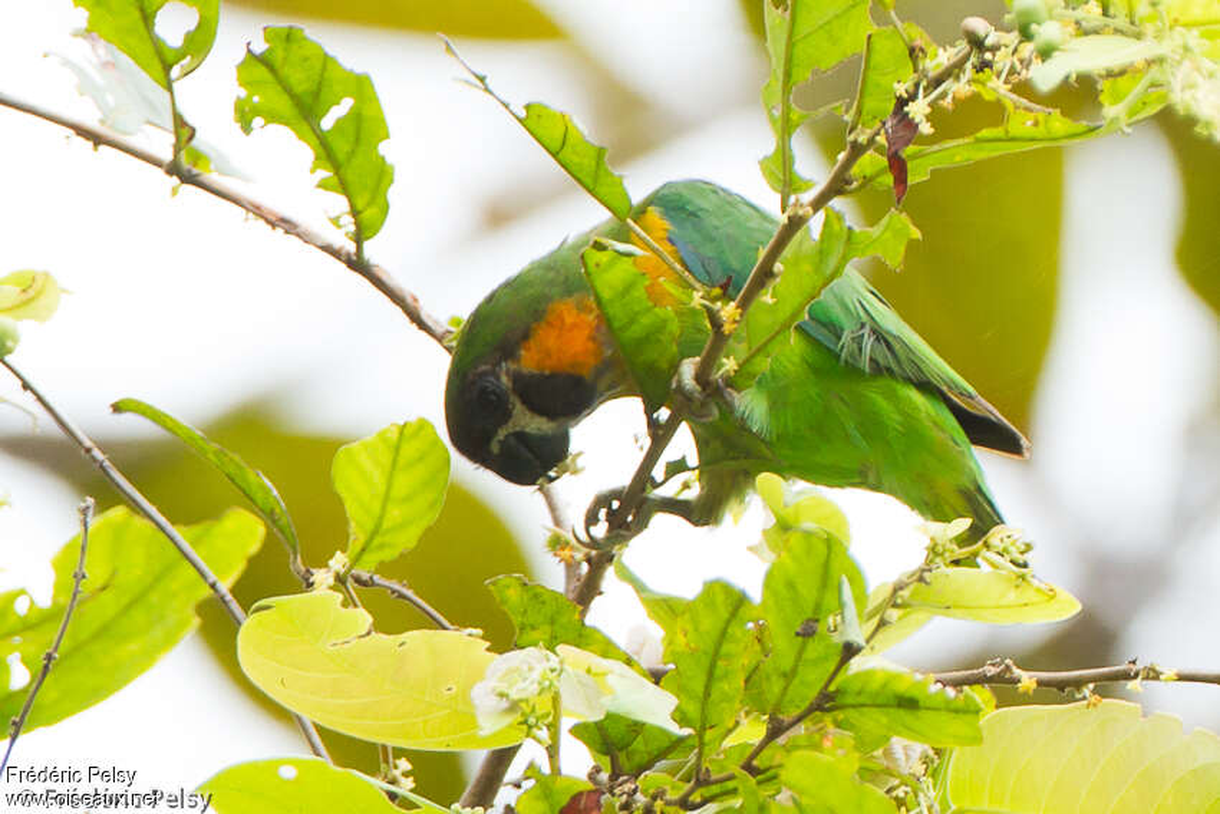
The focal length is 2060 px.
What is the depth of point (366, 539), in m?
0.288
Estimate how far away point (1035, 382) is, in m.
0.541
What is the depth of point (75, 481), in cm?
51.0
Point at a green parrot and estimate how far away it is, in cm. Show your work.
Location: (759, 427)
Endpoints: (462, 328), (1018, 431)
Size in pixels = √((1018 - 462)² + (431 - 328)²) = 565 px
True size ≈ 11.5 cm
Depth = focal length × true size / size in pixels = 2060 × 11.5 / 565 = 41.9 cm
